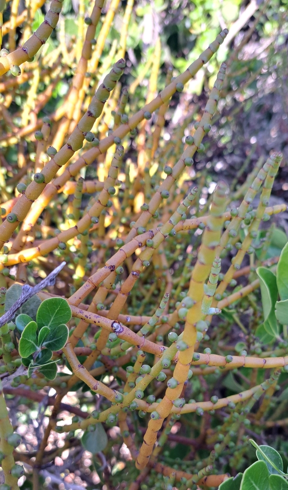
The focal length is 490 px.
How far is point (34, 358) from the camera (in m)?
0.258
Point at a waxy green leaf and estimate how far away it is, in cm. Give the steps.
Pixel: (269, 299)
Opposite edges: (265, 267), (272, 336)
Apparent span = √((272 - 265)² + (336 - 267)²) = 69 px
Real span ≈ 4.7 cm
Depth = focal length × real span / apparent span = 490 × 4.7 / 69 = 33.4 cm
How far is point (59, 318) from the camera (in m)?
0.256
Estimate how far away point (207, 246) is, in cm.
17.6
